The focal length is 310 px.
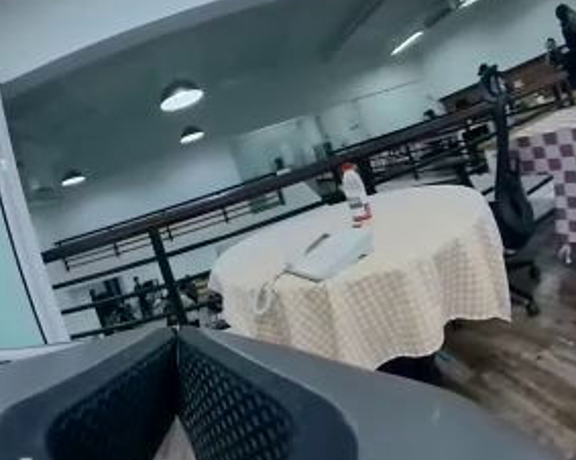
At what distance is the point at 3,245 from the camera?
1160 mm

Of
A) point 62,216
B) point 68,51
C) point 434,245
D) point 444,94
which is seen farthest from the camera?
point 444,94

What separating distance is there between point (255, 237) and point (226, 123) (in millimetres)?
5289

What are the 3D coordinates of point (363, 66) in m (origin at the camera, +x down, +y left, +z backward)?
(-3.639, -1.919, -6.708)

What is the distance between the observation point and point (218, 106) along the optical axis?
6039 mm

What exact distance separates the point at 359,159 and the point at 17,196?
79.98 inches

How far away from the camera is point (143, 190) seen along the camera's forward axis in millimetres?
5850

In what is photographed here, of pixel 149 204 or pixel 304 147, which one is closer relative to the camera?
pixel 149 204

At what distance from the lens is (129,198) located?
5774mm

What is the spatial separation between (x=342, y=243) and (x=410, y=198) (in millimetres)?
610

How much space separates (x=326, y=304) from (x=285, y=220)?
36.17 inches

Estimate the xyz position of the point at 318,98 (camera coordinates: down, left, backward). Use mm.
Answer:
(-2844, -786, -6605)

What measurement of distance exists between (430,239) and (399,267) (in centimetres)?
15.9

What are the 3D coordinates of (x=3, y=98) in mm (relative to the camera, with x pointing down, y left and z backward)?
(-849, 1857, -1324)

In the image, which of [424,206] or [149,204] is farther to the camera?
[149,204]

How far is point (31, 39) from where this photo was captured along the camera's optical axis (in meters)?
1.218

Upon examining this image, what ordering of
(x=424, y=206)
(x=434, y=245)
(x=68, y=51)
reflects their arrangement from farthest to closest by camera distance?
(x=68, y=51) → (x=424, y=206) → (x=434, y=245)

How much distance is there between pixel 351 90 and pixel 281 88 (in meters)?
1.607

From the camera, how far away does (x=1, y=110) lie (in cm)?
116.6

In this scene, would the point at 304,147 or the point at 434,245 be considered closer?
the point at 434,245

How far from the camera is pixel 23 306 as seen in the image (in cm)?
122.4

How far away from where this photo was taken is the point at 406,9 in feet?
17.727

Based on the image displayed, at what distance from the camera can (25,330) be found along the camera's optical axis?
3.991 feet
